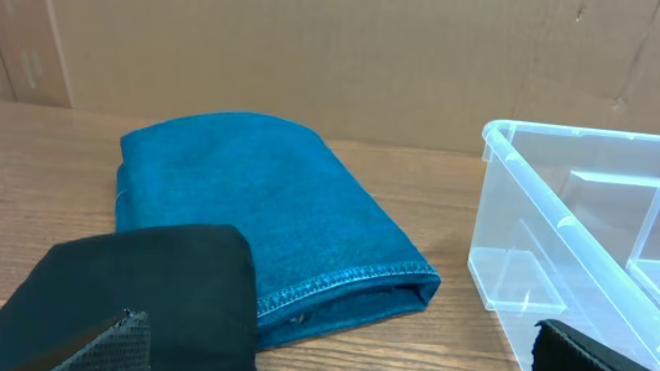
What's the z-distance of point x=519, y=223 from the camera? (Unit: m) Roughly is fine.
0.27m

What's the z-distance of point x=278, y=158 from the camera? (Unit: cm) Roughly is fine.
41cm

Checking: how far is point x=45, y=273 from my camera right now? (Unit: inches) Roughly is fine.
9in

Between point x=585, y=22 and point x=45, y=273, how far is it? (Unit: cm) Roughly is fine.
65cm

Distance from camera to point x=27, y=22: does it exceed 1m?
no

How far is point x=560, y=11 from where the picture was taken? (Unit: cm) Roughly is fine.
52cm

